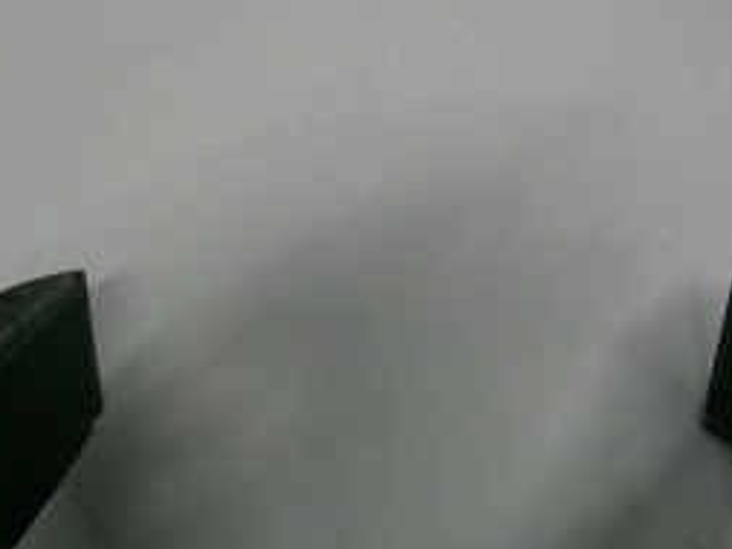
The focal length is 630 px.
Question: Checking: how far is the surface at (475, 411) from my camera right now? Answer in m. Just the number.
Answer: 0.102

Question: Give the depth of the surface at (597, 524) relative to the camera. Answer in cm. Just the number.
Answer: 9.6

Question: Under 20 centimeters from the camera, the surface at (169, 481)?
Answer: yes

